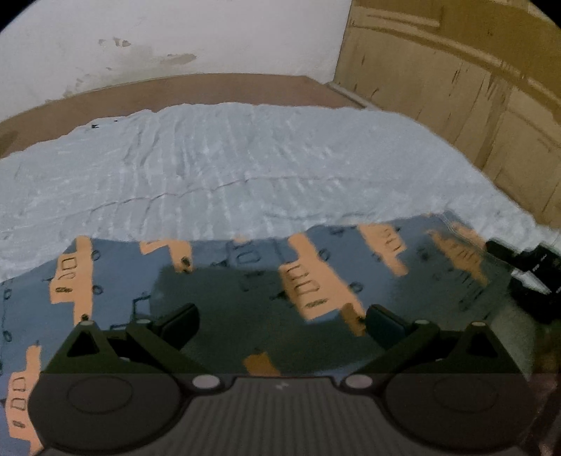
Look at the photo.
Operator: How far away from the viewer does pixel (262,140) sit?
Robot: 35.4cm
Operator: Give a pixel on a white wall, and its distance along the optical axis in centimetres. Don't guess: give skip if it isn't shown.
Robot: (174,39), 85.3cm
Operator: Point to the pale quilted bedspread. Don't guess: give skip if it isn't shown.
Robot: (228,169)
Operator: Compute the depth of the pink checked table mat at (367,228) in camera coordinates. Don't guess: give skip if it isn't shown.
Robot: skip
